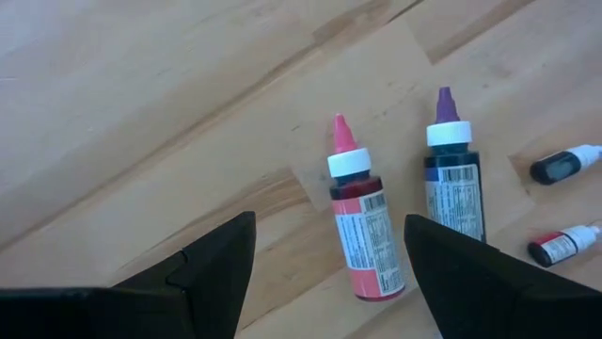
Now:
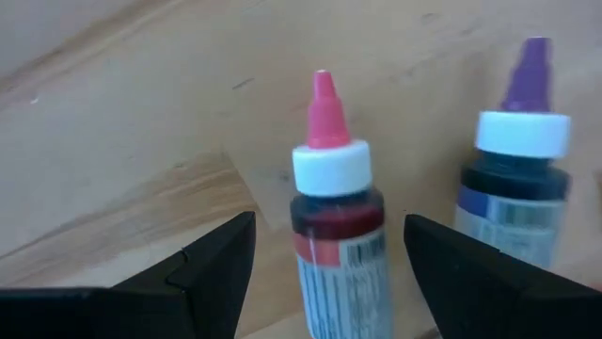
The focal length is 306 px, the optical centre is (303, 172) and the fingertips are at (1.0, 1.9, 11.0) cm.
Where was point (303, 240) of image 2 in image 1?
[338, 203]
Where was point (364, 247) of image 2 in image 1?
[373, 199]
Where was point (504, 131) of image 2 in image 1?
[439, 133]
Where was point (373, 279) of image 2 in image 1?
[381, 219]
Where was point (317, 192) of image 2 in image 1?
[343, 174]
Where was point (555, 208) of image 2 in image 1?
[473, 167]
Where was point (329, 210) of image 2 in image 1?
[351, 182]
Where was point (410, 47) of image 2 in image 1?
[383, 99]
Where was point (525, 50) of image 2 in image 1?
[440, 93]
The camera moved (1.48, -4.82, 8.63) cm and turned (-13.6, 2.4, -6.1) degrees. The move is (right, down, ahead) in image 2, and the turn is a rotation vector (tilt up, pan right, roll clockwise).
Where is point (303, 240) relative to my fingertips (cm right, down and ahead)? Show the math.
Match in image 1: (338, 203)
Lens distortion: small
Without the rotation = (338, 203) rotated by (13.6, -2.4, 6.1) degrees = (326, 133)
Disparity in y = 133 − 240 = -107 px
Pixels from centre = 133 − 172 = -39 px
Depth = (focal length × move down − pixels from centre × move ahead) ÷ disparity = (306 × (-4.82) − (-39) × 8.63) ÷ (-107) = (-1474.92 − (-336.57)) ÷ (-107) = -1138.35 ÷ (-107) = 10.6 cm
Right of the camera = (x − centre x) × depth ÷ focal length = (303 − 303) × 10.6 ÷ 306 = 0.0 cm
Down from the camera = (y − centre y) × depth ÷ focal length = (240 − 172) × 10.6 ÷ 306 = 2.4 cm
Offset = (right, down, depth) − fingertips = (0.0, 2.4, 10.6) − (1.0, 1.9, 11.0) = (-1.0, 0.5, -0.4) cm
Is that point where the fingertips would close? yes
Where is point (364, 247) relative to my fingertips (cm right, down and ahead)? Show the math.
Match in image 1: (373, 199)
Lens distortion: small
Without the rotation = (373, 199) rotated by (13.6, -2.4, 6.1) degrees = (361, 133)
Disparity in y = 133 − 247 = -114 px
Pixels from centre = 133 − 172 = -39 px
Depth = (focal length × move down − pixels from centre × move ahead) ÷ disparity = (306 × (-4.82) − (-39) × 8.63) ÷ (-114) = (-1474.92 − (-336.57)) ÷ (-114) = -1138.35 ÷ (-114) = 10.0 cm
Right of the camera = (x − centre x) × depth ÷ focal length = (364 − 303) × 10.0 ÷ 306 = 2.0 cm
Down from the camera = (y − centre y) × depth ÷ focal length = (247 − 172) × 10.0 ÷ 306 = 2.5 cm
Offset = (right, down, depth) − fingertips = (2.0, 2.5, 10.0) − (1.0, 1.9, 11.0) = (1.0, 0.6, -1.0) cm
Is that point where the fingertips would close? yes
